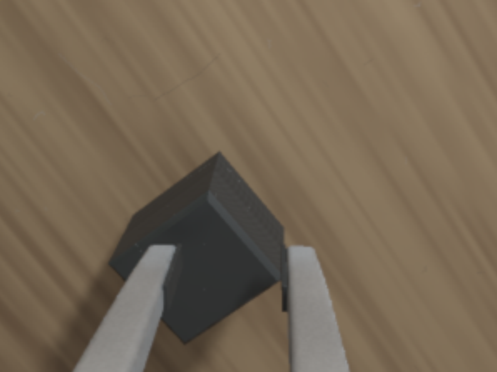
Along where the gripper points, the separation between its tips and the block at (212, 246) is 0.3 inches.
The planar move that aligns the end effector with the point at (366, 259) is 1.5 inches to the right and 0.8 inches down.
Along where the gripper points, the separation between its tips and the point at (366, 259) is 1.5 inches.
